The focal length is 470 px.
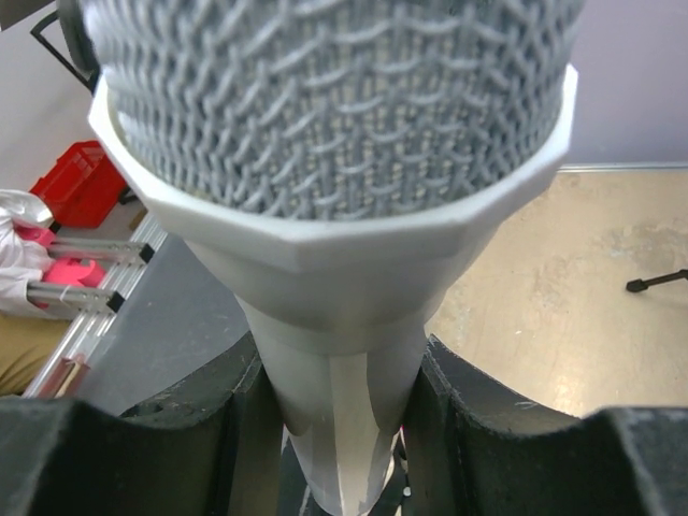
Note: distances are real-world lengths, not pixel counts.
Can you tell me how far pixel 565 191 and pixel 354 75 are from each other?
73.2 cm

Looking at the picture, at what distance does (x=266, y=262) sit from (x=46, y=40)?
248.9 centimetres

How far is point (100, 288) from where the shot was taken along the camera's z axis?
33.48 inches

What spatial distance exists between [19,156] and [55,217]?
381 millimetres

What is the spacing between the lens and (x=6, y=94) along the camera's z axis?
2271 millimetres

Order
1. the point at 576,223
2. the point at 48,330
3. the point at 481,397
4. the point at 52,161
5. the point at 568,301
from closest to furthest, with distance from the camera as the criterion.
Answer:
the point at 481,397 → the point at 568,301 → the point at 576,223 → the point at 48,330 → the point at 52,161

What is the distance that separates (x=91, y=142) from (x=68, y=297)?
210.7 centimetres

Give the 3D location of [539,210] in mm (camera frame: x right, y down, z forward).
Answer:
(289, -71, 688)

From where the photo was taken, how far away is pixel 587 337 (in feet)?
1.801

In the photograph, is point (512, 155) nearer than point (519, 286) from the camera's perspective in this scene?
Yes

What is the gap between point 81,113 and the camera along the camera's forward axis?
2.651 metres

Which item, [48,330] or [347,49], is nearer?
[347,49]

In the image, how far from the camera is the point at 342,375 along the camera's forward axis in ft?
0.275

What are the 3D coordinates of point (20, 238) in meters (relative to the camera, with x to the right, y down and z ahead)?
(-0.638, -0.039, 0.920)

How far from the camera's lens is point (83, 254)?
0.926m

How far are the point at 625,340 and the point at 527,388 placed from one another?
0.418ft

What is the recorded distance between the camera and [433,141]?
0.052 metres

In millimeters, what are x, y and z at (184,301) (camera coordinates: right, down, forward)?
(-265, 72, 775)

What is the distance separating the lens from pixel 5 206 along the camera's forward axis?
94.4 centimetres

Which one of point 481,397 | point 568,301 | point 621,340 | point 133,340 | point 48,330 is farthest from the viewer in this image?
point 48,330

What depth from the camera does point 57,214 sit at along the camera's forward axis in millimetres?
2312

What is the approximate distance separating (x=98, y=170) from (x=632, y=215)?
2.509 m

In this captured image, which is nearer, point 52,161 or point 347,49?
point 347,49
